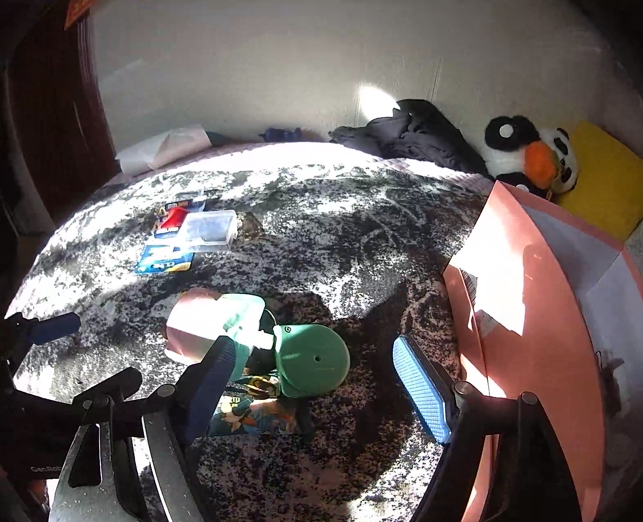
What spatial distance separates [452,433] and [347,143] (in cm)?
54.2

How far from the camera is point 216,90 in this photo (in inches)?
19.90

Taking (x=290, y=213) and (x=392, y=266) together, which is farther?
(x=290, y=213)

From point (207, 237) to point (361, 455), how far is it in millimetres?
263

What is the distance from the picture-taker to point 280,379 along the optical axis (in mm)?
161

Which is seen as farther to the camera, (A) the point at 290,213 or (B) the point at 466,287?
(A) the point at 290,213

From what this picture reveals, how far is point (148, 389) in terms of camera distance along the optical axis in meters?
0.158

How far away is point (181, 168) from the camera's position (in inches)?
17.16

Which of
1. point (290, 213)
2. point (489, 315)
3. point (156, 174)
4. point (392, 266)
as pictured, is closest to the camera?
point (489, 315)

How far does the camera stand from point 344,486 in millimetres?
121

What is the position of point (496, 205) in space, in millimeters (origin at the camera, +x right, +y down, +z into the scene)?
(148, -49, 172)

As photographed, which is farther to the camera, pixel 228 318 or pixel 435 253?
pixel 435 253

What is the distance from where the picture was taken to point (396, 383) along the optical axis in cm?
17.9

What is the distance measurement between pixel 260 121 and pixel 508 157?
0.606 meters

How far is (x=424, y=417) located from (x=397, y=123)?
1.868 ft

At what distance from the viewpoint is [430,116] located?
474mm

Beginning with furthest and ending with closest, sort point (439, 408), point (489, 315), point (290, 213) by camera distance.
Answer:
point (290, 213), point (489, 315), point (439, 408)

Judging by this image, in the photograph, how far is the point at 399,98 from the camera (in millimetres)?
494

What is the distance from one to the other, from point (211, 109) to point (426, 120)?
546mm

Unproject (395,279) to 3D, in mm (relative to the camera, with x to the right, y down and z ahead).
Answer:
(77, 19, 256)

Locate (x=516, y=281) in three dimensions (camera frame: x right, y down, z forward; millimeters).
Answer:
(142, 13, 142)

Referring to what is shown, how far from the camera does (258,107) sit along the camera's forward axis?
0.541 metres

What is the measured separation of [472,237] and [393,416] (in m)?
0.175
